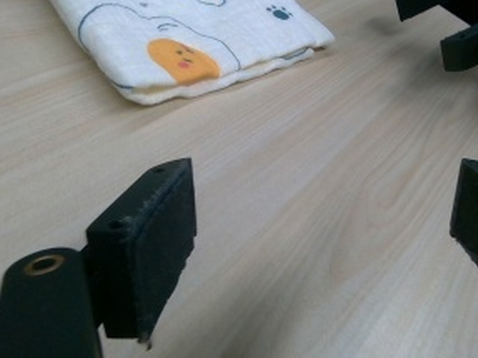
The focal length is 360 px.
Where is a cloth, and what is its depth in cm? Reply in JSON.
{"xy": [174, 15], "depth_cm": 20.7}
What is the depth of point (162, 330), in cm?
12.2
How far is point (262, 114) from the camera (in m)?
0.20
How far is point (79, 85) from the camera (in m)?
0.17
